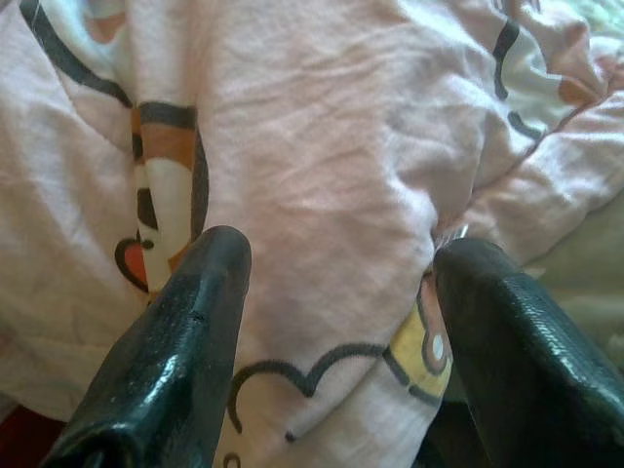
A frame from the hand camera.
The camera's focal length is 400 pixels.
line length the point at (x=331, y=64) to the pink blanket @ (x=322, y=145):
0.035 m
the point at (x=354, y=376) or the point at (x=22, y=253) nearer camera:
the point at (x=354, y=376)
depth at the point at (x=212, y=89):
0.159 m
